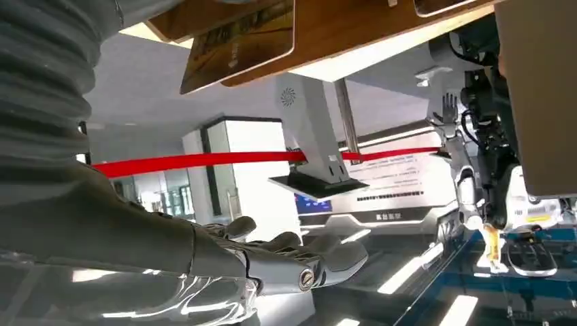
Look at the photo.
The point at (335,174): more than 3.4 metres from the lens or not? No
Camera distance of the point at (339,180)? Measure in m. In camera coordinates, the point at (339,180) has a depth of 1.54 metres.
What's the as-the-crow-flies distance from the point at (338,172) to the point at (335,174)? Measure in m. The real-world distance between the point at (338,172) and the point at (335,174) is approximately 0.03 metres.
